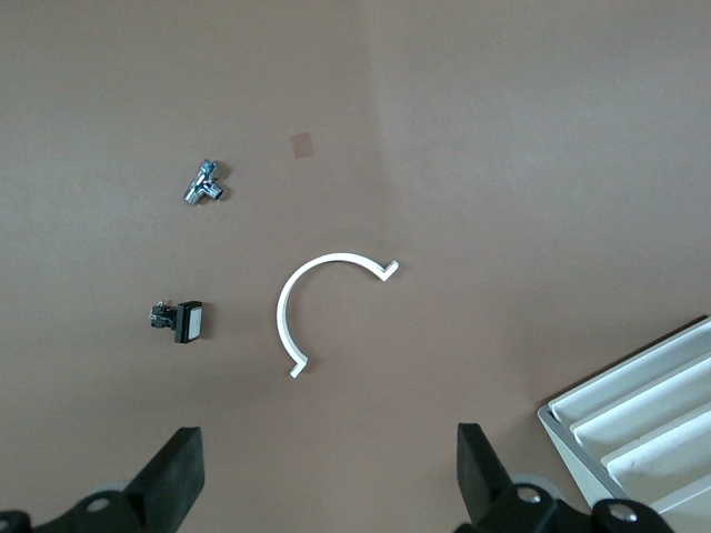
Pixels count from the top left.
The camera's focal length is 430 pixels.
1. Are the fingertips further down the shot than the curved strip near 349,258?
Yes.
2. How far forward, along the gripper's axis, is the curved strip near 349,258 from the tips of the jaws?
That'd be 393 mm.
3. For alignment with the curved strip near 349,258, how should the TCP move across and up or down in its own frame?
Go 3 mm to the left and 45 mm up.
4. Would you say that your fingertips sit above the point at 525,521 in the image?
Yes.
